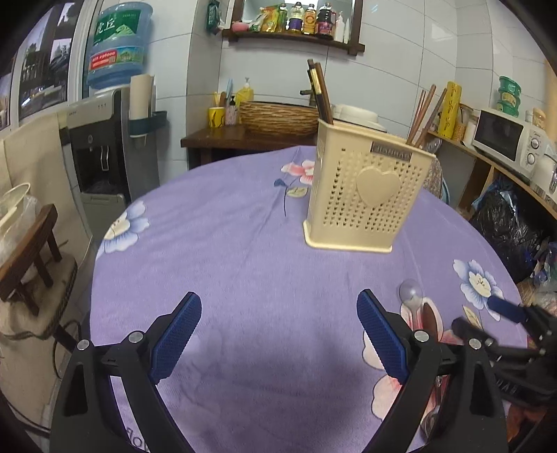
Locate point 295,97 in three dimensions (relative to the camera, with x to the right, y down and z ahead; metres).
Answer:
(0.088, -0.757, 1.015)

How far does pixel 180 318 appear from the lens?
0.08m

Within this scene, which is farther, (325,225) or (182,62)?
(182,62)

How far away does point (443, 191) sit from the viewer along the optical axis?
0.90 m

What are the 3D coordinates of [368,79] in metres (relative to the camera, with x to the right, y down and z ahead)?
(0.510, -0.877, 0.902)

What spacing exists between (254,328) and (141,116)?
2.514ft

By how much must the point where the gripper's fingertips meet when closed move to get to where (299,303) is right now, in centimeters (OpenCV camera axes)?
(2.0, 3.5, 7.5)

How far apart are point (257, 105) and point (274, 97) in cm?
41.6

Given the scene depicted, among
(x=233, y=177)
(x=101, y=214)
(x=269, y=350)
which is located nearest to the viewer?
(x=269, y=350)

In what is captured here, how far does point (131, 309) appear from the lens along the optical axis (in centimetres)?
16.7

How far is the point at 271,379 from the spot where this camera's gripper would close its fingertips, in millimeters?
82

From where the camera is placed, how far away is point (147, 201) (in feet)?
1.02

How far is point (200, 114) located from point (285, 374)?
1070 millimetres

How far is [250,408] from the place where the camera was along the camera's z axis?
4.67 inches

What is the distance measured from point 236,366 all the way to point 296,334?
0.06 meters

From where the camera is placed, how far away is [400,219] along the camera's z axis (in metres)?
0.25

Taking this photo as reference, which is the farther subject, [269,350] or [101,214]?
[101,214]

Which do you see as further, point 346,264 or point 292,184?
point 292,184

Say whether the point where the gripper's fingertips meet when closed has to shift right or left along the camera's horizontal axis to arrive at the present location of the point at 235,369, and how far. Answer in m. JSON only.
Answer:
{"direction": "left", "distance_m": 0.035}

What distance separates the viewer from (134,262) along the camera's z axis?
0.706 feet

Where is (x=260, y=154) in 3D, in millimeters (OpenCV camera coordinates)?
(-52, -215, 557)

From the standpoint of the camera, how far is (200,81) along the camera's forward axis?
0.76 meters

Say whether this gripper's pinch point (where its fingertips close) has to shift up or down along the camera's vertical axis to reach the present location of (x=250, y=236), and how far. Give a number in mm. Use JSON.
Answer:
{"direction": "up", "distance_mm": 31}

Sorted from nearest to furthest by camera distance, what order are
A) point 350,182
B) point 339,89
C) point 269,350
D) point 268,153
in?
point 269,350
point 350,182
point 268,153
point 339,89

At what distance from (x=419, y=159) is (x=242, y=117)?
78.9cm

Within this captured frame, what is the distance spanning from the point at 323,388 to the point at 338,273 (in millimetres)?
136

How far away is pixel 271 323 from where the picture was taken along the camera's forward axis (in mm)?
184
